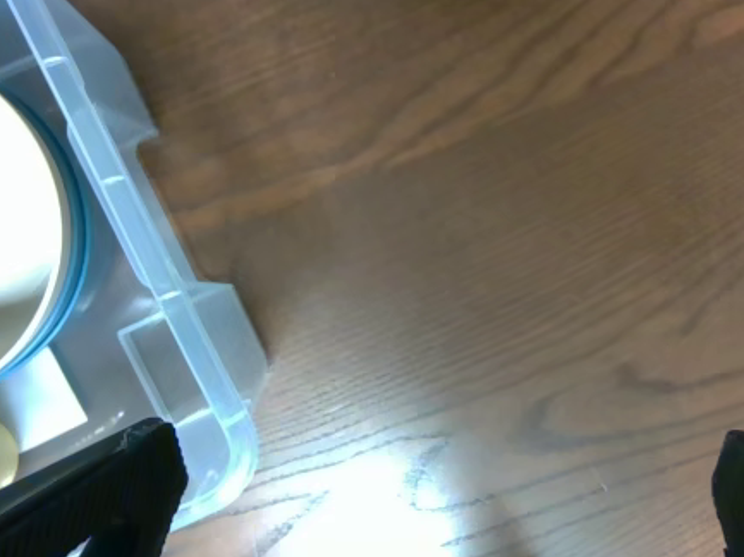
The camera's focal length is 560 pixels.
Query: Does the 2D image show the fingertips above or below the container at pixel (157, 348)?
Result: below
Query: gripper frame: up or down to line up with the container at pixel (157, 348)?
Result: down
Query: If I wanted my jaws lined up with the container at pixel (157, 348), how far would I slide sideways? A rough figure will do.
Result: left by 0.18 metres
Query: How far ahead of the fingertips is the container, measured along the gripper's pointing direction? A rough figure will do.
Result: 0.22 metres
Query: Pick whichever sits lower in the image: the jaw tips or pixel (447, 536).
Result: pixel (447, 536)
